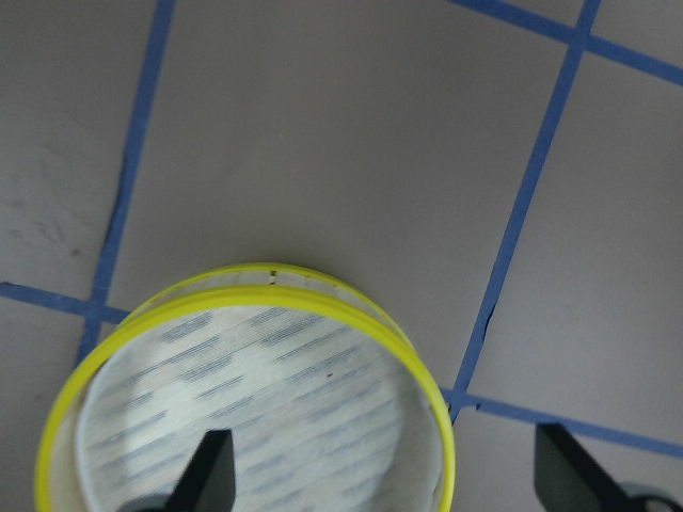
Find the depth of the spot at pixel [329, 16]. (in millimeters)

282 mm

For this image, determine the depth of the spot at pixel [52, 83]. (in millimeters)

274 mm

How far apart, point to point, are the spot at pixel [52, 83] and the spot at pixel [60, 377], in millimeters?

175 mm

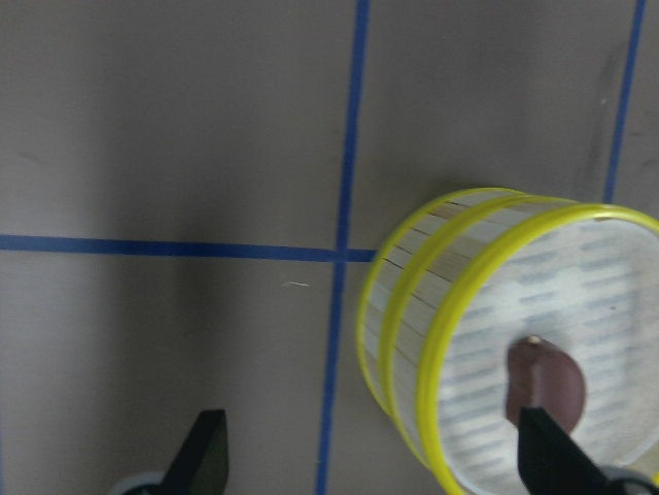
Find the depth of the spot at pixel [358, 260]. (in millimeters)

385 mm

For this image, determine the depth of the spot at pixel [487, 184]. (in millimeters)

401 mm

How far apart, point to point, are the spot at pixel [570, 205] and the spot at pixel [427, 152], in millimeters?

120 mm

